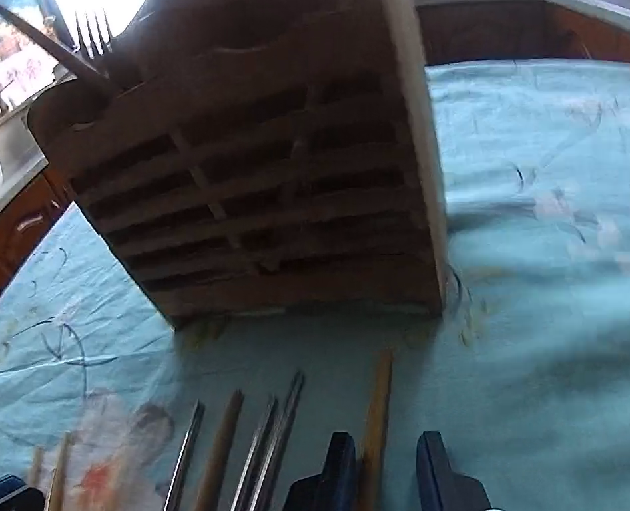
What is the distance between the camera and the spot at x=399, y=430? A rough figure will do. -> Approximately 121 millimetres.
Can you tell how far the spot at x=615, y=35 is from the camera? A rough figure will do. -> Roughly 477 millimetres from the viewpoint.
Let me know the depth of the spot at x=110, y=337. A rough figure will do. -> Around 223 millimetres.
